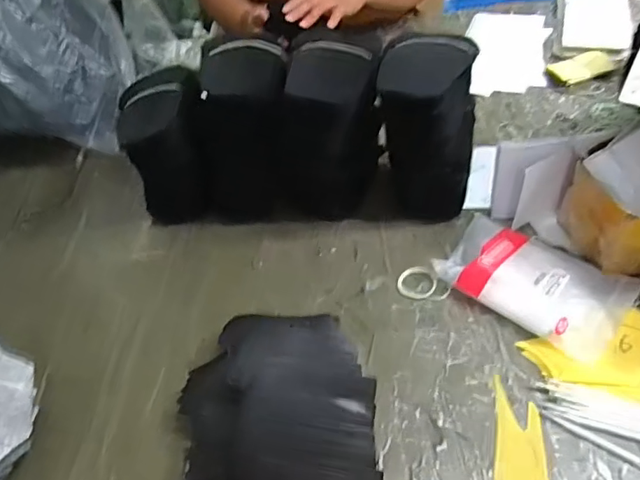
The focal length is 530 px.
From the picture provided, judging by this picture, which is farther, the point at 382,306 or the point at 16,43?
the point at 16,43

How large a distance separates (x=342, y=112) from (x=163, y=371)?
0.321 metres

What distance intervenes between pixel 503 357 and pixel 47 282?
497mm

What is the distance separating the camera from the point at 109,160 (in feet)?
2.479

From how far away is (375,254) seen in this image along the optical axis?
612mm

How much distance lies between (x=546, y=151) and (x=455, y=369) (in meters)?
0.252

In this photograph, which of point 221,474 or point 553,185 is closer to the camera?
point 221,474

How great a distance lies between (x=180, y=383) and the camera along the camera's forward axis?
493 millimetres

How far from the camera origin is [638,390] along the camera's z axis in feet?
1.535

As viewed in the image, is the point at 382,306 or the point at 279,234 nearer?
the point at 382,306

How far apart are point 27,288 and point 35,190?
7.50 inches

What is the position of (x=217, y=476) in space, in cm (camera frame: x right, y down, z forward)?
(-7.6, 17.5, 39.1)

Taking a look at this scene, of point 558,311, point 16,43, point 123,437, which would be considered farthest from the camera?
point 16,43

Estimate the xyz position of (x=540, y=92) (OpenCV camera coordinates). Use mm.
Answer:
(330, -222, 825)

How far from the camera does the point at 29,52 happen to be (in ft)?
2.229

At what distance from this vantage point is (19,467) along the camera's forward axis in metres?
0.441

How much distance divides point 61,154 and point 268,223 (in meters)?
0.392

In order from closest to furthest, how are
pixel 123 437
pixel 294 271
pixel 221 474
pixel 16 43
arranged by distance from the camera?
1. pixel 221 474
2. pixel 123 437
3. pixel 294 271
4. pixel 16 43

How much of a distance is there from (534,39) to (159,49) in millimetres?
684

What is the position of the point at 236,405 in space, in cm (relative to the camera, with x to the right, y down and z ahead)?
(-6.6, 13.0, 41.4)

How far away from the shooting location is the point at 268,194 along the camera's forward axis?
0.635 m

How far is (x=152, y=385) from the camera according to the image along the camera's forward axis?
49.7 centimetres

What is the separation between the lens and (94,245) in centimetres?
64.6
